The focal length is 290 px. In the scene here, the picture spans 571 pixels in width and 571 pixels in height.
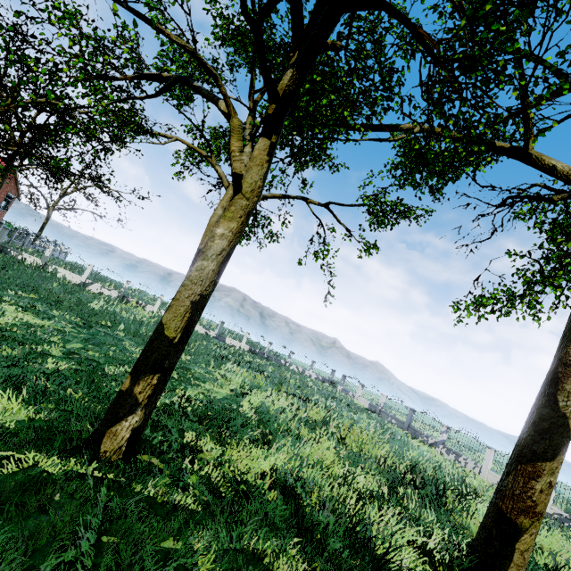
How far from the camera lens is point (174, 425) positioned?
7.37 metres

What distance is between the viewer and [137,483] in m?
4.78

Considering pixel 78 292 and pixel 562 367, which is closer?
pixel 562 367

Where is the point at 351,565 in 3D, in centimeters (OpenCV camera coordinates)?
(118, 501, 512)

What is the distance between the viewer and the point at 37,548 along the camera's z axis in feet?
10.4

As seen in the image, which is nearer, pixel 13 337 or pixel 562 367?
pixel 562 367

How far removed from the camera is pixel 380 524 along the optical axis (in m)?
6.37

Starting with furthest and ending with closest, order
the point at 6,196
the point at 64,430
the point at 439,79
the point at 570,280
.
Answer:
the point at 6,196 > the point at 570,280 > the point at 439,79 > the point at 64,430

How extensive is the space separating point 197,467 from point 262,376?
13.0 m

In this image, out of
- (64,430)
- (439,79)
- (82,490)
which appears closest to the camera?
(82,490)

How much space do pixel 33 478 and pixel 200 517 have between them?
8.02 ft

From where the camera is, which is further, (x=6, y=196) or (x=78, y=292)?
(x=6, y=196)

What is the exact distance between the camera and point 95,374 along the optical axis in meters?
8.36

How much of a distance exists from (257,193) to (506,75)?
7.36 m

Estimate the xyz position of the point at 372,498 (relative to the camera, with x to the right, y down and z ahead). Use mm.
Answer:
(2402, 5875, 7883)

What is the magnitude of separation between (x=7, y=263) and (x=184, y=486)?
2230cm

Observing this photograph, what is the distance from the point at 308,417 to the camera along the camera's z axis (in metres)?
13.8

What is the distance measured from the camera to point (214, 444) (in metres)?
7.41

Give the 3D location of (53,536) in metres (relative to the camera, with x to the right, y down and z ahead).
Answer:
(-2.72, 2.94, 3.35)

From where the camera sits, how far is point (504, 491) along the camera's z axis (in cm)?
632

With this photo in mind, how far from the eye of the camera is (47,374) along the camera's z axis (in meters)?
7.08

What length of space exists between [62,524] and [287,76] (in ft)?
32.8

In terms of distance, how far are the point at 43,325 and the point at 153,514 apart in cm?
939
